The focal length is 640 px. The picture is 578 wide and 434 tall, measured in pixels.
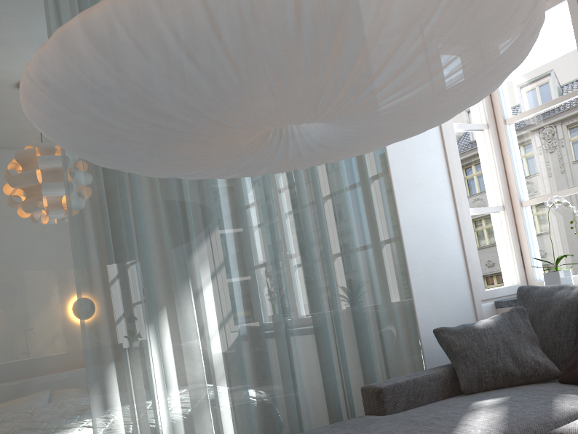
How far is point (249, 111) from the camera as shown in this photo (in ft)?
5.15

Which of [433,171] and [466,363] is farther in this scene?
[433,171]

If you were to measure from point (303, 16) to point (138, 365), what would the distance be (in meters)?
1.86

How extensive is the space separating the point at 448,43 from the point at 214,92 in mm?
542

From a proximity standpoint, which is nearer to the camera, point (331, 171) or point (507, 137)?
point (331, 171)

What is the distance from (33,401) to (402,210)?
84.7 inches

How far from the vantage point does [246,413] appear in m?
2.91

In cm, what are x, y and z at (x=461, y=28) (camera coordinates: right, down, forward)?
(38, -42, 147)

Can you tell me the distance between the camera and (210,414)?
9.25 feet

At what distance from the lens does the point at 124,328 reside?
8.88 feet

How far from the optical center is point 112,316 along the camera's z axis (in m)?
2.69

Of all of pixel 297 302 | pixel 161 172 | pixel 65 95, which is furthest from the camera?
pixel 297 302

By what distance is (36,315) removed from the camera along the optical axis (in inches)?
100

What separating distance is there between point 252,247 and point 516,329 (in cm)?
135

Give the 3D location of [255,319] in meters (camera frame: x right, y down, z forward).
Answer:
(-0.16, 0.49, 3.03)

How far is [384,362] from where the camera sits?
11.0 ft

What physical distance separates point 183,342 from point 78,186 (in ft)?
2.66

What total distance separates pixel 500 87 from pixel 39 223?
71.5 ft

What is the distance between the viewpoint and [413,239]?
11.9 ft

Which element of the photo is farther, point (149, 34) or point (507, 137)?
point (507, 137)

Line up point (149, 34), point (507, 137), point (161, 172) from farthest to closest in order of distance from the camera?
1. point (507, 137)
2. point (161, 172)
3. point (149, 34)

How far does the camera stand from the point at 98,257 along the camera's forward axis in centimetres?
272

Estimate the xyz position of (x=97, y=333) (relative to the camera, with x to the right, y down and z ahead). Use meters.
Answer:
(-0.80, 0.48, 2.65)
